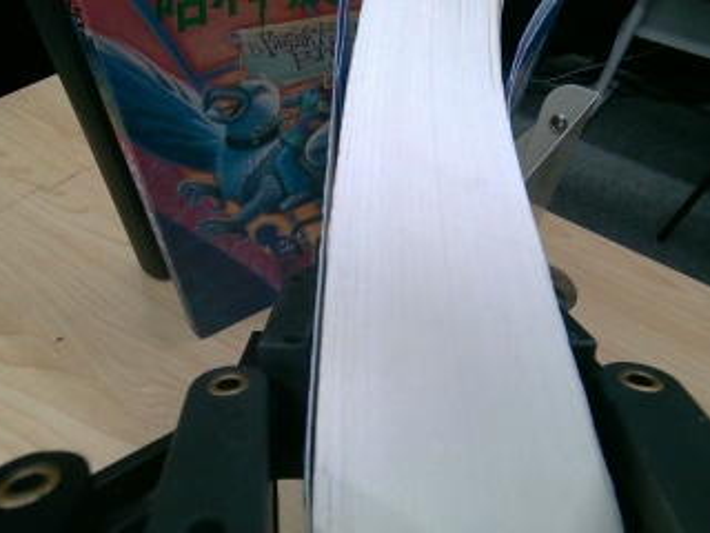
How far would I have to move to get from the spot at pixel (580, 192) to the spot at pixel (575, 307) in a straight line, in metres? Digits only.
1.244
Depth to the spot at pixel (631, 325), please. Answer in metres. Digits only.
0.357
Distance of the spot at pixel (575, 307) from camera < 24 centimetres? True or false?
false
